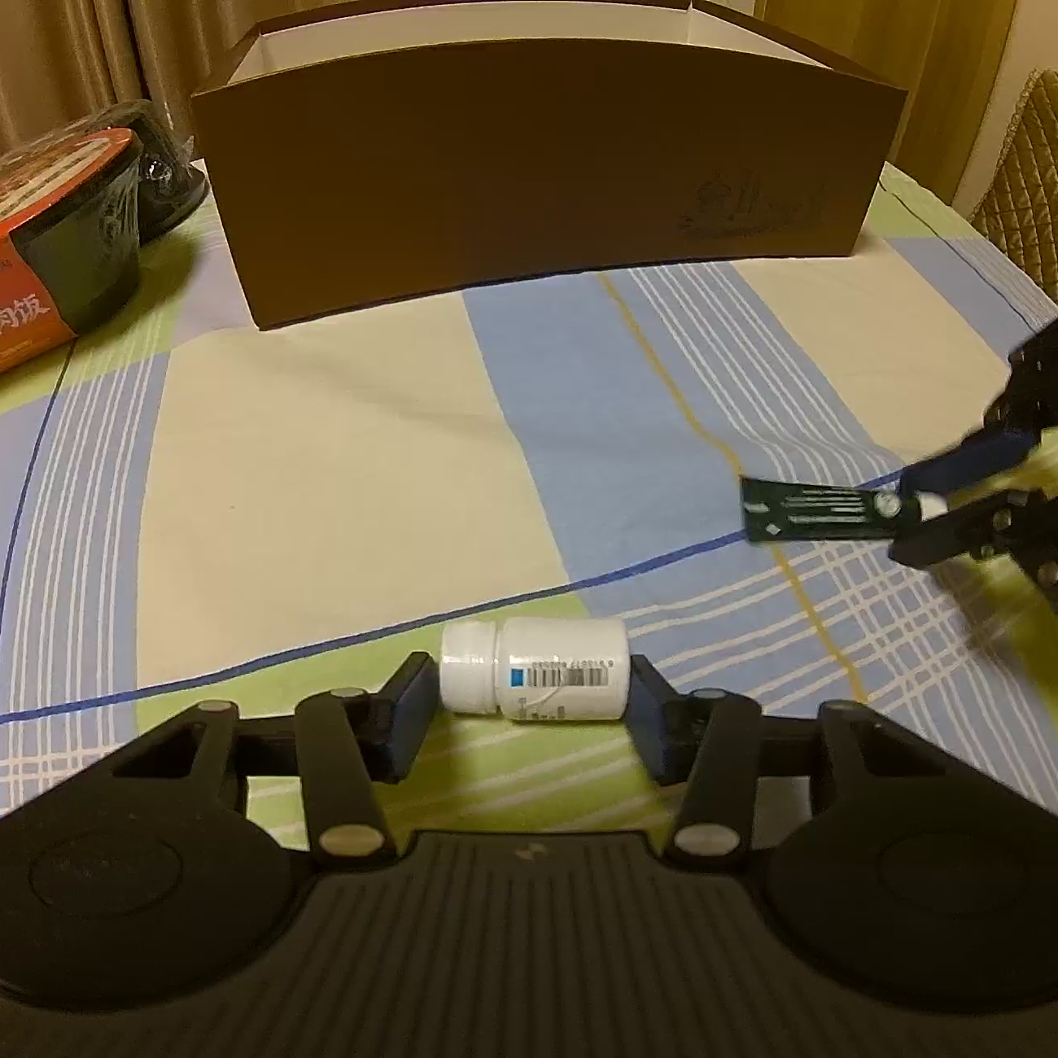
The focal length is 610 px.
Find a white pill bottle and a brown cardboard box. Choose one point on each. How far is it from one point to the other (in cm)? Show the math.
White pill bottle: pixel (522, 666), depth ≈ 14.5 cm
Brown cardboard box: pixel (386, 152), depth ≈ 20.2 cm
Offset across the image ≈ 18.8 cm
Depth offset = 20.2 − 14.5 = 5.7 cm
Total distance = √(offset across the image² + depth offset²) = √(18.8² + 5.7²) = 19.6 cm
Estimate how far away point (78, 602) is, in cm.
17.4
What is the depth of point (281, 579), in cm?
18.4
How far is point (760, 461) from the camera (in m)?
0.215
